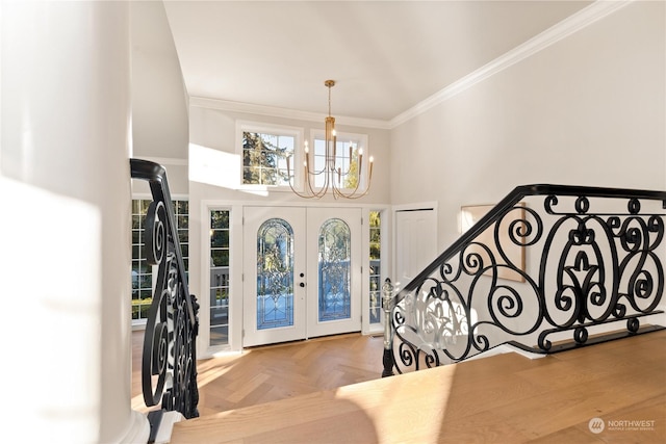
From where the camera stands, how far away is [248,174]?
14.0 feet

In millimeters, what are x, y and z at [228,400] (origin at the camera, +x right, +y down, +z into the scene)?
(-1021, 1748, 3104)

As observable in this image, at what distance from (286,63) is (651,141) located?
2881 mm

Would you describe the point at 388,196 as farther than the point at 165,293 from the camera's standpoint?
Yes

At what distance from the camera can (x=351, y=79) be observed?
11.2 ft

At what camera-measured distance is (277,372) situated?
11.9ft

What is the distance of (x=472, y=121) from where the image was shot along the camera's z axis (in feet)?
10.9

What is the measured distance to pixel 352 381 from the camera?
346cm

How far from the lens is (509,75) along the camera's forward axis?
2.92 meters

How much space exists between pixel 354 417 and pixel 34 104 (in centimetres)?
109

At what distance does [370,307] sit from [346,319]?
1.50 ft

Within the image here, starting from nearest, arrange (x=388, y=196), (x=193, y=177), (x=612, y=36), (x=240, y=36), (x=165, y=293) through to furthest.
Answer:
(x=165, y=293) < (x=612, y=36) < (x=240, y=36) < (x=193, y=177) < (x=388, y=196)

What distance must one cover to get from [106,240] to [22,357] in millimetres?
226

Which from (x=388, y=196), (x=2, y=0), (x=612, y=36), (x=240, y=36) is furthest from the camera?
(x=388, y=196)

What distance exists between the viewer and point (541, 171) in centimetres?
266

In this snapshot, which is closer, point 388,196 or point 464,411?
point 464,411

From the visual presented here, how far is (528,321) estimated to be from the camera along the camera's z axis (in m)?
2.77

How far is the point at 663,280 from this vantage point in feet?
5.78

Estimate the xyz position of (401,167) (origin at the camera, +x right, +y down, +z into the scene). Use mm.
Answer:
(999, -793, 4656)

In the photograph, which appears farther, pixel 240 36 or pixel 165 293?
pixel 240 36

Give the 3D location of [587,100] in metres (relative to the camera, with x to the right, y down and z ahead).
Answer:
(1.86, -0.89, 2.32)

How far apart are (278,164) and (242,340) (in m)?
2.39

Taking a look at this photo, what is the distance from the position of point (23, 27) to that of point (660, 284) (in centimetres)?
274
